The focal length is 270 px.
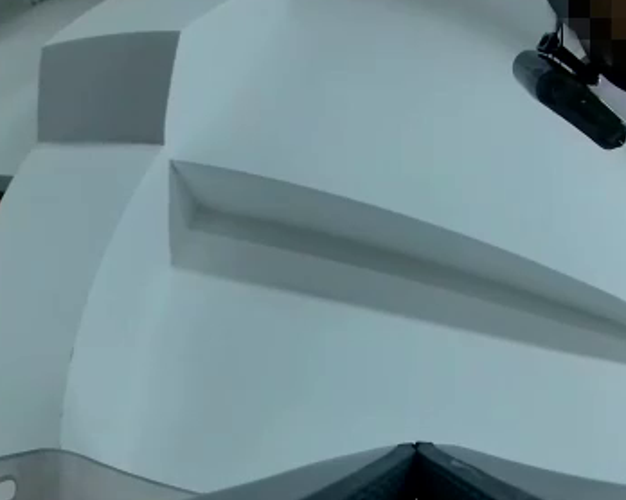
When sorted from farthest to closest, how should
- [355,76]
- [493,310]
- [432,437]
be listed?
[355,76] > [493,310] > [432,437]

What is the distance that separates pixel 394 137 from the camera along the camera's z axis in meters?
0.557

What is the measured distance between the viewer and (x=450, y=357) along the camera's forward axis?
505 mm

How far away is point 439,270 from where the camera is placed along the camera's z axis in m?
0.594

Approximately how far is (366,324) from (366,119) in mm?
435

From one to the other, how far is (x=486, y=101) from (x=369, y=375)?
832 millimetres

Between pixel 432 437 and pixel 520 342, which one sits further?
pixel 520 342

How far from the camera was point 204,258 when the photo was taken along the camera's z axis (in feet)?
1.951

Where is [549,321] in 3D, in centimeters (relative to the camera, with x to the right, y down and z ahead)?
(64.3, 17.3, 54.2)

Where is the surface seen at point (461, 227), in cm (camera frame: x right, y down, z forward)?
(27.3, -5.3, 46.8)

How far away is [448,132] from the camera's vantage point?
0.587 m

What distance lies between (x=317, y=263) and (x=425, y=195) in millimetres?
261

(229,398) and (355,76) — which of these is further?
(355,76)

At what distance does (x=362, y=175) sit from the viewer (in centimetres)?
50.3

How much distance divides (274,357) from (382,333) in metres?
0.221

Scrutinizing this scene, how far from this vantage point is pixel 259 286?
56.9 cm

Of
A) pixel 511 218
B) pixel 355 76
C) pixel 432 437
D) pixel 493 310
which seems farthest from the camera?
pixel 355 76

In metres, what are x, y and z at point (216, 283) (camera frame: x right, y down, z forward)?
(-0.196, 0.062, 0.572)

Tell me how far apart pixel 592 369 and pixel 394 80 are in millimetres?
1025

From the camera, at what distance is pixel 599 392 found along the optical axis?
1.425 feet

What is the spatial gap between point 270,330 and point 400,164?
41.0cm

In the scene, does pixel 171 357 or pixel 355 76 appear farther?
pixel 355 76

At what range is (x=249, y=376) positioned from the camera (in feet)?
1.616
